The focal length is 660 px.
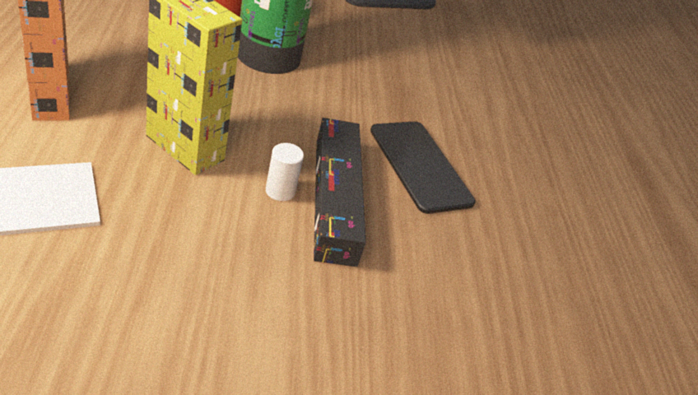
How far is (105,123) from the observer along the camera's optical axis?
0.726 m

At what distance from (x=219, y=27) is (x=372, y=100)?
1.054 feet

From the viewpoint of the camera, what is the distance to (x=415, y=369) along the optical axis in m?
0.580

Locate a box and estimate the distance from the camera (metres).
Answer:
(339, 194), 0.669 metres

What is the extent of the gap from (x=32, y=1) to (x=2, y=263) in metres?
0.244

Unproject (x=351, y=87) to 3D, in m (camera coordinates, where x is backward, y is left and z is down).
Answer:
(-0.888, -0.004, -0.147)

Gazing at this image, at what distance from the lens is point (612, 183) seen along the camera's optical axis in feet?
2.821

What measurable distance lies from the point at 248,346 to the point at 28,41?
366 millimetres

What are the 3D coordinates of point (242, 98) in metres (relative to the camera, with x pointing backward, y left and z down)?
(-0.816, 0.131, -0.122)

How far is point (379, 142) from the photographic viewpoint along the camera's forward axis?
801mm

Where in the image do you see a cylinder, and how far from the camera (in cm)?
[284,171], 66.9 cm

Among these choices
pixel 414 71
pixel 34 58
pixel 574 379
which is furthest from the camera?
pixel 414 71

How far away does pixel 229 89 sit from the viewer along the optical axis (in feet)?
2.152

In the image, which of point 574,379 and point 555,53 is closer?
point 574,379

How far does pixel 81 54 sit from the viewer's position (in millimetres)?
807

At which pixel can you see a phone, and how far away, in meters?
(422, 167), 0.781 meters

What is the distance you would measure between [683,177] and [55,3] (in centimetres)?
80.5

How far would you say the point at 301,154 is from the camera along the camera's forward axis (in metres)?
0.676

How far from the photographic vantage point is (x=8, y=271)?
22.10 inches

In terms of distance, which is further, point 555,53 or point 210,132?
point 555,53
